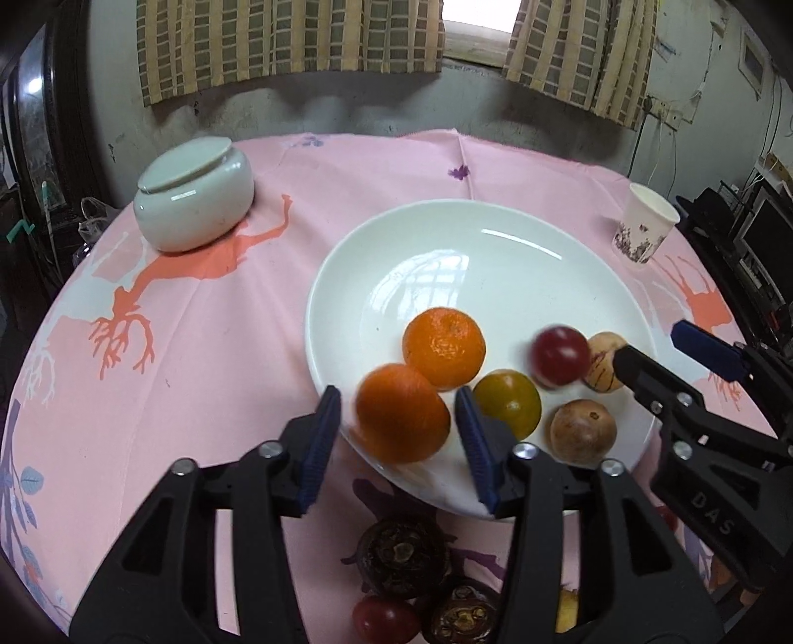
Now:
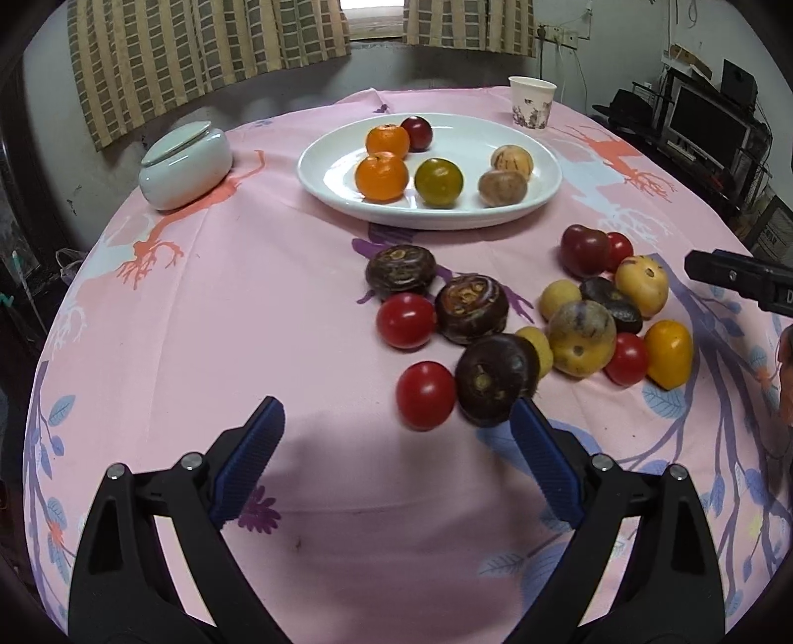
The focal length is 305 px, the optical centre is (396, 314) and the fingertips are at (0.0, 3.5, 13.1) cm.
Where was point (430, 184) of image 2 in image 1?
[493, 416]
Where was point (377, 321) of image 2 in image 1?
[354, 613]
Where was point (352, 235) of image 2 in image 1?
[356, 473]
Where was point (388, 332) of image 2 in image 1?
[362, 633]
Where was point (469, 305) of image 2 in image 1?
[458, 634]
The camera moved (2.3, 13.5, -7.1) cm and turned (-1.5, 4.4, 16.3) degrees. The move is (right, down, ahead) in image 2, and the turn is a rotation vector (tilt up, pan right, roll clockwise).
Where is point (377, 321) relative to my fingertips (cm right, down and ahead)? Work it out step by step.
In image 1: (354, 613)
Lens distortion: too large to triangulate
Depth ≈ 15.9 cm
Right of the camera = (x - centre x) * depth / focal length = (377 - 396) * 15.9 / 305 = -1.0 cm
Down from the camera = (y - centre y) * depth / focal length = (321 - 314) * 15.9 / 305 = 0.4 cm
Offset = (right, down, depth) - fingertips = (-1.0, 0.4, 15.9) - (0.0, 3.5, 13.1) = (-1.0, -3.1, 2.8) cm
If I closed now, would that point be between the fingertips? no
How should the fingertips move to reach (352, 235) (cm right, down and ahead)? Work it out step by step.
In image 1: (356, 473)
Lens distortion: significant, but it mostly cancels in the depth
Corrected for the turn = (356, 473) rotated by (1.5, -4.4, -16.3) degrees = (378, 472)
Parallax in y = 472 - 235 = 237 px
Pixels from centre = 472 - 314 = 158 px
Depth = (focal length * move down - pixels from centre * move ahead) / parallax = (305 * 13.5 - 158 * (-7.1)) / 237 = (4117.5 - (-1121.8)) / 237 = 5239.3 / 237 = 22.1 cm
Right of the camera ≈ -3.3 cm
Down from the camera ≈ -5.9 cm
Offset = (right, down, depth) - fingertips = (-3.3, -5.9, 22.1) - (0.0, 3.5, 13.1) = (-3.3, -9.4, 9.0) cm
If I closed now, would that point be between the fingertips? no
